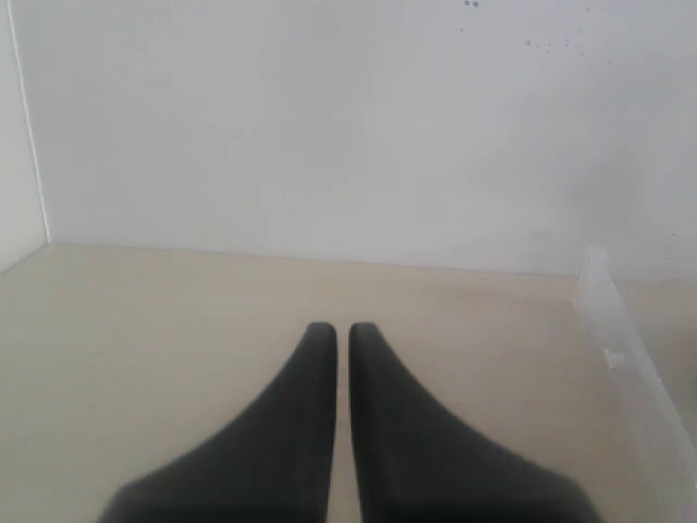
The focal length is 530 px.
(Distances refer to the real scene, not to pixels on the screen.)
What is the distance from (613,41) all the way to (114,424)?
22.23 inches

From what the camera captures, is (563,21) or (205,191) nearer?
(563,21)

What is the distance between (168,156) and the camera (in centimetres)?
63.5

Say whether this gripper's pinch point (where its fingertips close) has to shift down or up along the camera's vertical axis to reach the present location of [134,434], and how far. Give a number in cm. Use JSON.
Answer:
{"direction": "down", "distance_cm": 11.4}

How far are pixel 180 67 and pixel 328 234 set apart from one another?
0.25m

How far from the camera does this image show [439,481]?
58 mm

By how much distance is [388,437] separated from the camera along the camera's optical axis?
7.1 cm

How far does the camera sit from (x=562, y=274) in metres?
0.64

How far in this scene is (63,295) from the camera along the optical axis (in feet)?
1.93

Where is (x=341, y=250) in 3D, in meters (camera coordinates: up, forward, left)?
(-0.016, 0.659, 0.006)

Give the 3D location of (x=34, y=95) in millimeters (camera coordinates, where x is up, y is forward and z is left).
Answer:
(166, 632, 364)

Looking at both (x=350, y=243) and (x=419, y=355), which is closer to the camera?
(x=419, y=355)

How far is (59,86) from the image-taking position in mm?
622

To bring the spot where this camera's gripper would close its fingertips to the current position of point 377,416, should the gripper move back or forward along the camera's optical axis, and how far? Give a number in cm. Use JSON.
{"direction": "back", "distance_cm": 4.2}

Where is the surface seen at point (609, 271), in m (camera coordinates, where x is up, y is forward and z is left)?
(-0.040, 0.630, -0.306)

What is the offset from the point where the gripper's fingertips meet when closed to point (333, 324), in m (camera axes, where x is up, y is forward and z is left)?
(-0.057, 0.426, 0.015)

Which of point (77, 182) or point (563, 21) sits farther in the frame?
point (77, 182)

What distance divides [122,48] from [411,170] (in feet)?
1.13

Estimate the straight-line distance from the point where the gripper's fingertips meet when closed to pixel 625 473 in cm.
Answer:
35.3

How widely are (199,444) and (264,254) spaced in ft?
1.02

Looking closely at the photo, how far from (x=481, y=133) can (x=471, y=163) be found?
35 mm

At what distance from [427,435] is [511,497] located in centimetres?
1.8

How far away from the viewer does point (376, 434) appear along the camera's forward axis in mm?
74

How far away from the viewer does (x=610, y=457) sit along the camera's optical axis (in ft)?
1.30

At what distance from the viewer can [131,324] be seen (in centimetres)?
53.8
